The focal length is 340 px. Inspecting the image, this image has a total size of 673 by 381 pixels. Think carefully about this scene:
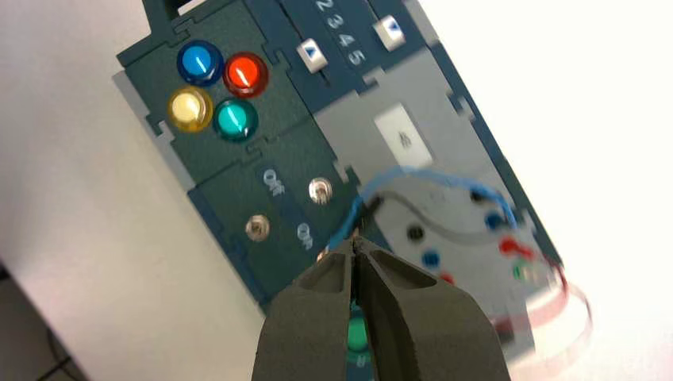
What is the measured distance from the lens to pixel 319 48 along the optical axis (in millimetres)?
247

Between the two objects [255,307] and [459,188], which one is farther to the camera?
[255,307]

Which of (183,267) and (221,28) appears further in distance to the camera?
(183,267)

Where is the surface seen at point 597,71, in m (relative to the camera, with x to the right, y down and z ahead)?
(0.268, -0.123, 0.341)

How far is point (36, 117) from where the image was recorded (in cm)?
33.1

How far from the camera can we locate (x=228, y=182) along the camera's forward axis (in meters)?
0.252

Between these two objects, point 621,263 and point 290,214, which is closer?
point 290,214

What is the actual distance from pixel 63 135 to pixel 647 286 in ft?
2.037

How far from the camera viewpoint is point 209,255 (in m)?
0.342

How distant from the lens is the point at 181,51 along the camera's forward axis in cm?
24.0

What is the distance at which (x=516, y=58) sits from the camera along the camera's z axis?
339mm

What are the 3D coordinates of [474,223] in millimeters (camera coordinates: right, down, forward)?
(108, 24, 259)

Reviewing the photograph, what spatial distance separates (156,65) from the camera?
0.245 meters

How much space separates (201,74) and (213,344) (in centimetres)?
26.6

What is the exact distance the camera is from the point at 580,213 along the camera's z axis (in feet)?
1.143

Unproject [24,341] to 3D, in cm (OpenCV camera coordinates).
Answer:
(-31.5, 15.3, 34.1)

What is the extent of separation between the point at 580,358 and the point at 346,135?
35.2 centimetres

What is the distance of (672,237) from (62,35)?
0.653 metres

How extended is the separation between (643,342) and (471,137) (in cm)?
31.9

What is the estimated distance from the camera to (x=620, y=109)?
34.4cm

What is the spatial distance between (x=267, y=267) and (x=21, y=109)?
0.302 metres
